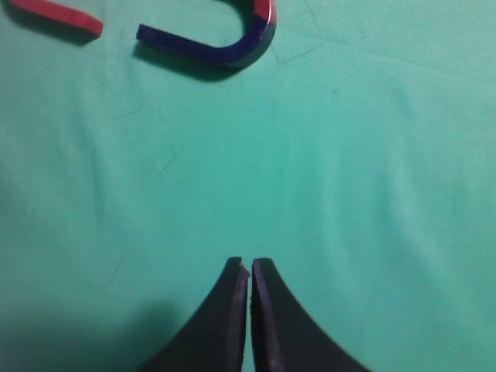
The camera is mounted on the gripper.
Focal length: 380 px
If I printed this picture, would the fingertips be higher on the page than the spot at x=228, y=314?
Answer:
Yes.
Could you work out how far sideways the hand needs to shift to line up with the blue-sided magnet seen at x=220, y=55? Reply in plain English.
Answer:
Around 0.5 inches left.
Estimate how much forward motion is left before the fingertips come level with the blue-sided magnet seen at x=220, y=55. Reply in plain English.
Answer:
The blue-sided magnet seen at x=220, y=55 is 6.4 inches ahead.
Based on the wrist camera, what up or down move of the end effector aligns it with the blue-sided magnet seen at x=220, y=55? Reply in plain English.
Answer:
The blue-sided magnet seen at x=220, y=55 is 1.5 inches up.
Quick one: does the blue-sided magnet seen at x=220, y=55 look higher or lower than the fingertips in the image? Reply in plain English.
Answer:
The blue-sided magnet seen at x=220, y=55 is higher in the image.
